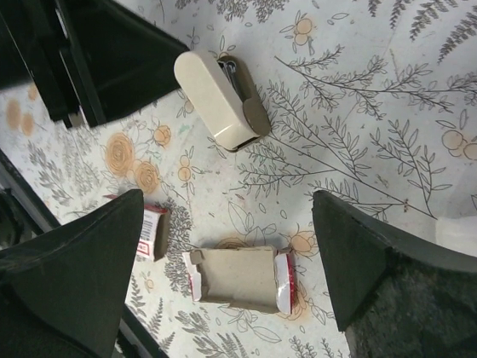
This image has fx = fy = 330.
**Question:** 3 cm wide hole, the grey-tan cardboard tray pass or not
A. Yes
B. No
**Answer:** B

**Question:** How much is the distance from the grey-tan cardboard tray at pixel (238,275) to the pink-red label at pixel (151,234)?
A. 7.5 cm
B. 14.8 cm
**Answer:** A

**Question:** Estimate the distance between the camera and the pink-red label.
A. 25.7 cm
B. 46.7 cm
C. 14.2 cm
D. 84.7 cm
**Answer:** A

